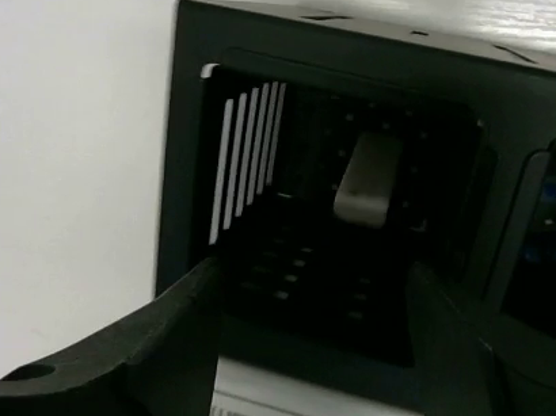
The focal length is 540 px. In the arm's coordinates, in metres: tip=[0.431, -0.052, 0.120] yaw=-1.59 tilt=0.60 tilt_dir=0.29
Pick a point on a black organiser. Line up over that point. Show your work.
Black organiser: at (330, 38)
Going straight down, the gripper lands at: (363, 177)
Gap right in the picture ≈ 0.003 m
Gap up in the picture ≈ 0.062 m
Picture right, in the arm's axes = (cos(yaw), sin(yaw)) = (cos(-1.59), sin(-1.59)) = (-0.019, -1.000)
Picture up, in the arm's axes = (-sin(yaw), cos(yaw)) = (1.000, -0.019)
Move = gap right · picture right + gap up · picture up = 0.003 · (-0.019, -1.000) + 0.062 · (1.000, -0.019) = (0.062, -0.004) m
New position = tip + move = (0.431, -0.052) + (0.062, -0.004) = (0.493, -0.056) m
Distance to move = √(0.062² + (-0.004)²) = 0.062 m
Lined up before the move (within 0.02 m)? 0.062 ≥ 0.02, so no
